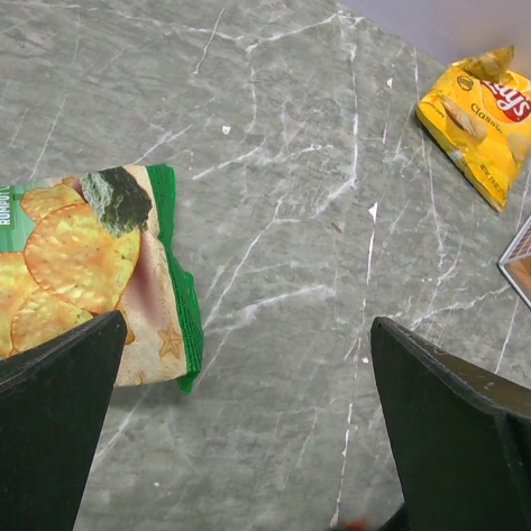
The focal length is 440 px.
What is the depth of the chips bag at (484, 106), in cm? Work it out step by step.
Physical size ≈ 15.7 cm
Edges: (450, 65), (526, 155)
Size in pixels = sqrt((526 - 450)^2 + (155 - 65)^2) = 118 px
Depth = focal length * physical size / size in pixels = 440 * 15.7 / 118 = 58.5 cm
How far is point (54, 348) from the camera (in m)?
0.108
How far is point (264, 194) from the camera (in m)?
0.423
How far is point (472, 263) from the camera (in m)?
0.509
